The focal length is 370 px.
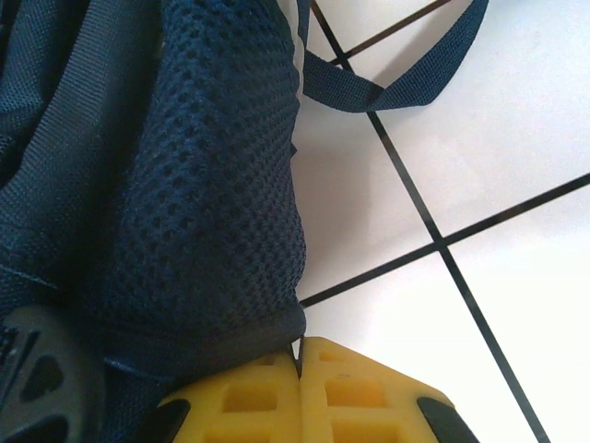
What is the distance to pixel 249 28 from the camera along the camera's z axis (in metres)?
0.07

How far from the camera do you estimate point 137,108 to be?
0.275ft

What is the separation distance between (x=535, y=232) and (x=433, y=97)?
2.75 inches

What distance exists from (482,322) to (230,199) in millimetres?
120

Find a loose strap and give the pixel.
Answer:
[396, 88]

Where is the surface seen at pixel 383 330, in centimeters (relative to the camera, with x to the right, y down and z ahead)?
(3.8, 4.4, 15.3)

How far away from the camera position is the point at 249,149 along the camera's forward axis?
2.92 inches

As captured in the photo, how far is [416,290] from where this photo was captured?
5.98 inches

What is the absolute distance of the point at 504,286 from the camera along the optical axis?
143mm

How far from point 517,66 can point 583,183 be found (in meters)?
0.06

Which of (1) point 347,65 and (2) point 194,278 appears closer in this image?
(2) point 194,278

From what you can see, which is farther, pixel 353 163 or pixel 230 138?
pixel 353 163

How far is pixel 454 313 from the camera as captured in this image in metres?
0.15

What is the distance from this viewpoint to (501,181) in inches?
5.84

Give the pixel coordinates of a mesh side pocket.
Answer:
(222, 185)

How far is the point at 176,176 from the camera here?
0.07 metres

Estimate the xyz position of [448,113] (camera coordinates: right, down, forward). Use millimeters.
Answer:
(67, -49, 158)

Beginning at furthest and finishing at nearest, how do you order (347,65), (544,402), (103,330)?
(347,65) → (544,402) → (103,330)
